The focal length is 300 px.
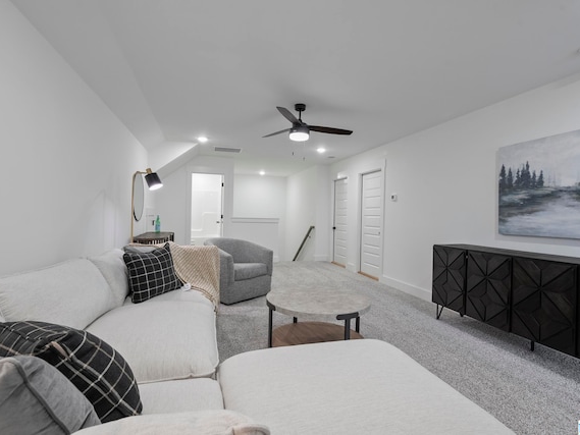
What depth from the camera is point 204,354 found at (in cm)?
147

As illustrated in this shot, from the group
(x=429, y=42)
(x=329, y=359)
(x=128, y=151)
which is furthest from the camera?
(x=128, y=151)

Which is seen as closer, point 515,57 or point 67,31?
point 67,31

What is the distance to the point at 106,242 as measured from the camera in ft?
10.4

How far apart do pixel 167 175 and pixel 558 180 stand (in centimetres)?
600

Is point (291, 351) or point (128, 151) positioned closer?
point (291, 351)

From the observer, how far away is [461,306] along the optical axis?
307cm

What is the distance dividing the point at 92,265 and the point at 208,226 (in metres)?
6.03

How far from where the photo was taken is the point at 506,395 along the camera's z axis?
6.27ft

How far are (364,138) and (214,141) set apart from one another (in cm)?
255

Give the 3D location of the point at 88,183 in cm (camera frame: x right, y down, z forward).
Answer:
(-176, -29, 259)

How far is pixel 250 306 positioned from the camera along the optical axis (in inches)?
143

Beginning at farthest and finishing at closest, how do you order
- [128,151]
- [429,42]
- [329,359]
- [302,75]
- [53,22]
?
[128,151] > [302,75] > [429,42] > [53,22] > [329,359]

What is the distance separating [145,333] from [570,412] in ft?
8.23

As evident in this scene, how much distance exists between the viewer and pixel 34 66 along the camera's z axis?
5.75 ft

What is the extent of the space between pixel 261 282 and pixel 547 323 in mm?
2937

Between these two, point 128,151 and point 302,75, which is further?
point 128,151

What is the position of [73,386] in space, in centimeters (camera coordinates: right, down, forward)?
(-51, 40, 70)

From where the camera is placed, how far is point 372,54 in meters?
2.32

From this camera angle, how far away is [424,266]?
416cm

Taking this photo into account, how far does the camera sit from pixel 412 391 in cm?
107

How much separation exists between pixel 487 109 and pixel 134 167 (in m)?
4.56

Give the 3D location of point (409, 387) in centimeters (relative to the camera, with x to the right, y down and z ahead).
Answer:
(44, 63, 109)
